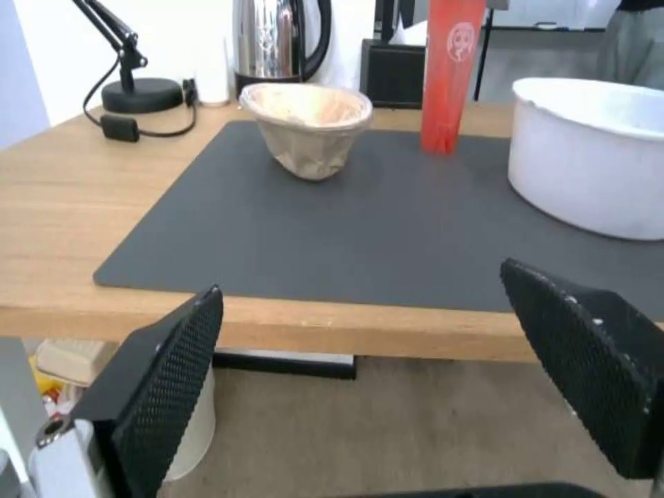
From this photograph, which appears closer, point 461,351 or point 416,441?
point 461,351

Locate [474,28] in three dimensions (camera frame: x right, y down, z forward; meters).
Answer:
(0.192, -0.231, 0.455)

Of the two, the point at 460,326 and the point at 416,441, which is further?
the point at 416,441

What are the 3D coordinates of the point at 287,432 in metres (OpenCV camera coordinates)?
(-0.132, 0.398, 1.037)

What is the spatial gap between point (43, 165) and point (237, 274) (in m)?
0.357

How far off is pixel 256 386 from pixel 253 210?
0.874 metres

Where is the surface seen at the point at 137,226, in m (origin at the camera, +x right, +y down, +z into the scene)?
(-0.196, -0.024, 0.345)

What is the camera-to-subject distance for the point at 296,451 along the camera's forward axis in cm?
99.7

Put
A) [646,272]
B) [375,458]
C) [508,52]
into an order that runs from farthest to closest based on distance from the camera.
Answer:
[508,52] > [375,458] > [646,272]

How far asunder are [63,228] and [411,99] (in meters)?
0.637

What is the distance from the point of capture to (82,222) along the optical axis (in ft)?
1.154

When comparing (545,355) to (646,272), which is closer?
(545,355)

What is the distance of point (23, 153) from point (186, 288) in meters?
0.400

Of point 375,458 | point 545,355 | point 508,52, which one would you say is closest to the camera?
point 545,355

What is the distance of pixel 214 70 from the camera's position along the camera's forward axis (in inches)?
26.31

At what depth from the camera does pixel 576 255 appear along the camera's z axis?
33.4 cm

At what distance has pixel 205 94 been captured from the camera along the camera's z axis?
68.4 cm

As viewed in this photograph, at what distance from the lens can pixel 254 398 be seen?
1118mm

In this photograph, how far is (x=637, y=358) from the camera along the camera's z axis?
0.073 m

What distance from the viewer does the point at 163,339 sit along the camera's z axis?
0.088m

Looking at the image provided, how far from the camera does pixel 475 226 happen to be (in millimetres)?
369

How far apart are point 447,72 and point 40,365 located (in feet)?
3.170

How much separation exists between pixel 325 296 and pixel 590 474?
1173 millimetres
